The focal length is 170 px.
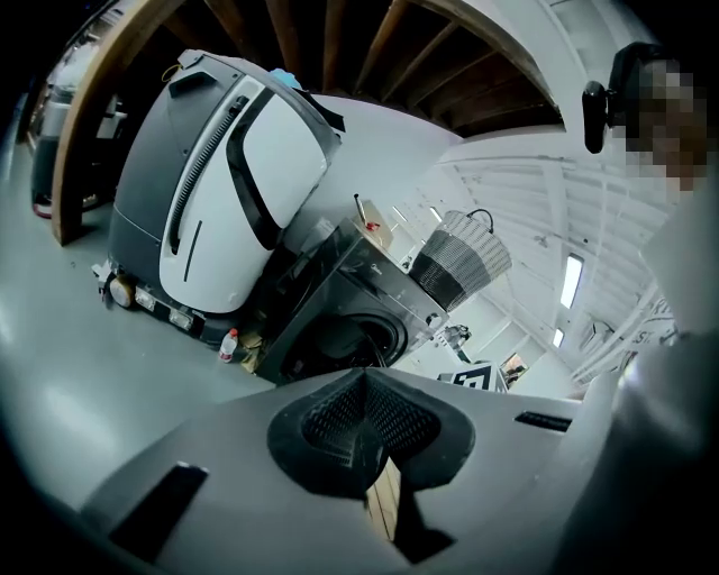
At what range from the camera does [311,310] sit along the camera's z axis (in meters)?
0.565

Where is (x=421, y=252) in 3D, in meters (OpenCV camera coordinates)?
(0.320, -0.176, 0.857)

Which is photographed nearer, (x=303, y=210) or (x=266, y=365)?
(x=266, y=365)

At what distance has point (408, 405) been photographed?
0.230 feet

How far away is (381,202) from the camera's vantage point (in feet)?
5.975

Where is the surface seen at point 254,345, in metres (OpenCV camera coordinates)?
(-0.586, 0.331, 0.817)

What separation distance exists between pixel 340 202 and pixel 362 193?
25.2 centimetres

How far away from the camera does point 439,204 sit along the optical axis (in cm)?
355.4

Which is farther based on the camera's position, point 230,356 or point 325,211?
point 325,211

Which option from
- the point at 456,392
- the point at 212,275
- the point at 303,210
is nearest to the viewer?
the point at 456,392

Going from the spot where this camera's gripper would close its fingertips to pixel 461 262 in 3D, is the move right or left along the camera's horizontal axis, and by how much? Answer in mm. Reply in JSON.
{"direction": "right", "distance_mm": 443}

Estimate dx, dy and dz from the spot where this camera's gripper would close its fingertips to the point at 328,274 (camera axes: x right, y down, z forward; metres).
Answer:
(-0.110, -0.088, 0.418)

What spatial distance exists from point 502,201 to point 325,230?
2608 mm

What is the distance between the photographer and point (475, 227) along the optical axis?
26.06 inches

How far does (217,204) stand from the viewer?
37.5 cm

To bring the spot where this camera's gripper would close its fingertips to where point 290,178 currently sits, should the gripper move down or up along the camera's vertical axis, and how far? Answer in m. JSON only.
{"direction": "up", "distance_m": 0.386}

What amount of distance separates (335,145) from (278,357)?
870mm

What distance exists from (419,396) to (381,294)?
1.676ft

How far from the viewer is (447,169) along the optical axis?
7.458 ft

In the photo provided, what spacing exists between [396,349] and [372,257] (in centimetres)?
47.4

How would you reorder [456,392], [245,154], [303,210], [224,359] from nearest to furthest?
[456,392]
[245,154]
[224,359]
[303,210]

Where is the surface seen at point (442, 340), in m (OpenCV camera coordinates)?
(1.688, 1.159, 3.252)

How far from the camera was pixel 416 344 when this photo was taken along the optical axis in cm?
76.3

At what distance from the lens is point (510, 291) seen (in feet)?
12.770

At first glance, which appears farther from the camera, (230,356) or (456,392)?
(230,356)

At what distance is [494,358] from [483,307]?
1.817 meters

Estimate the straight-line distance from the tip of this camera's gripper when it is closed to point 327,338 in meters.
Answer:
0.496
